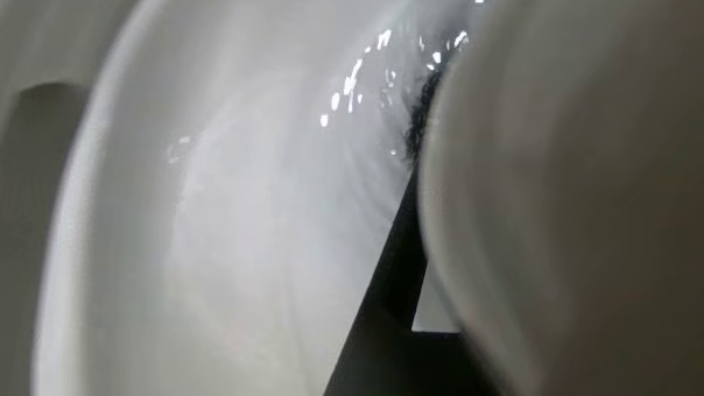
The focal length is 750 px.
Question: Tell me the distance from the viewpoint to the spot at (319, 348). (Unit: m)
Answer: 0.347 metres.

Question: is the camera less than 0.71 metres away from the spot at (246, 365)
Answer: Yes.

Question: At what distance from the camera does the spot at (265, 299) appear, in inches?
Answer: 13.4 inches.

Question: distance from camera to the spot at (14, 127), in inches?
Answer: 9.3 inches.

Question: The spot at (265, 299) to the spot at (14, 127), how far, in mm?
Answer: 137 millimetres.

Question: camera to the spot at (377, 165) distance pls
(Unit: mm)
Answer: 348 millimetres.

